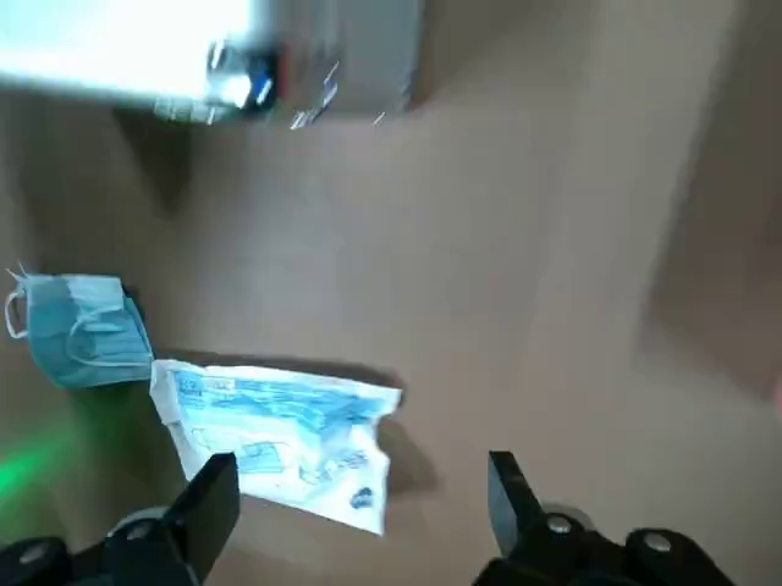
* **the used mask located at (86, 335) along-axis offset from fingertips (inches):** 10
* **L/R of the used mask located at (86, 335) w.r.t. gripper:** left
